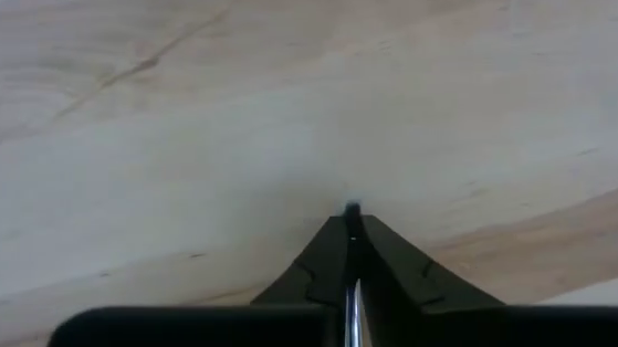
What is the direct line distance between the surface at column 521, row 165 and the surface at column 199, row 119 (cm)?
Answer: 10.8 cm.
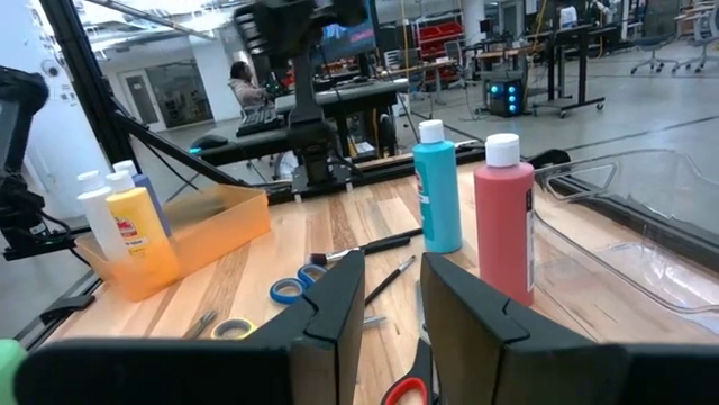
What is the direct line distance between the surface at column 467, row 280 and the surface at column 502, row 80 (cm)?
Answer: 519.6 cm.
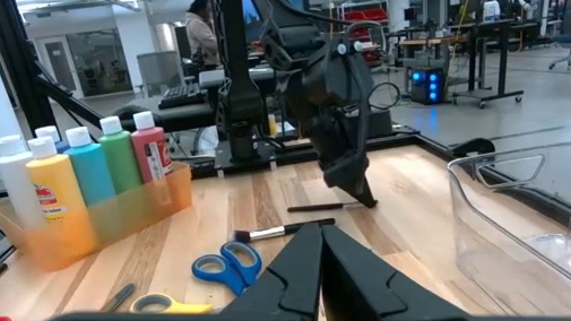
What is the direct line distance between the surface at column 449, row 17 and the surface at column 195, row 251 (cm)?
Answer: 507.3 cm.
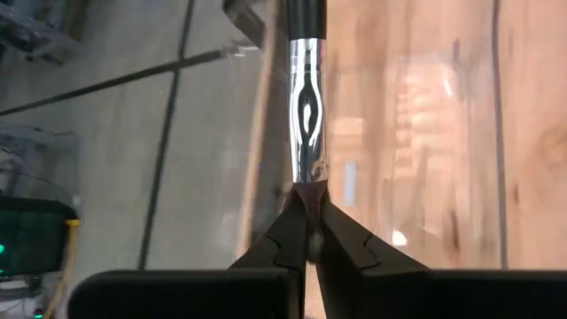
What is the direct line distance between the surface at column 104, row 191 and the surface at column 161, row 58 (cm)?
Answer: 104.2 cm.
